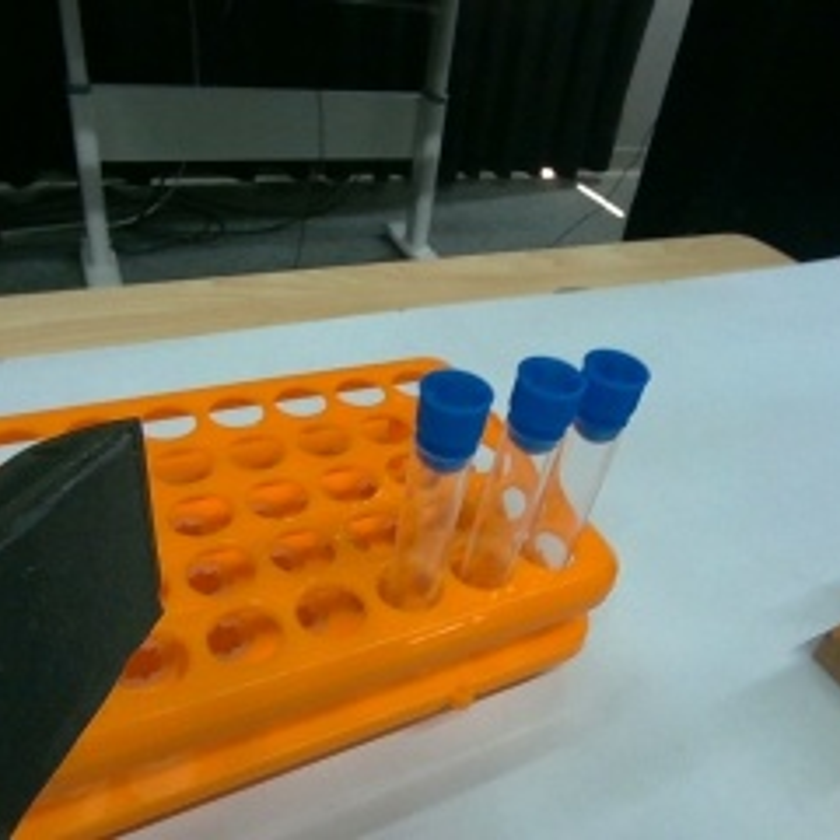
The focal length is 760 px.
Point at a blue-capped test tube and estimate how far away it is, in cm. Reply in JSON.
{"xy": [453, 390], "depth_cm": 16.5}
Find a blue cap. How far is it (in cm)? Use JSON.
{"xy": [617, 376], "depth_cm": 18.2}
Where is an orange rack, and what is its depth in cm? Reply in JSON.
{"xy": [281, 666], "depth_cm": 18.1}
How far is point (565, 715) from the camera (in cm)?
23.8
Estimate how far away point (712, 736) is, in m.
0.240
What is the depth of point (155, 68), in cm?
176.7
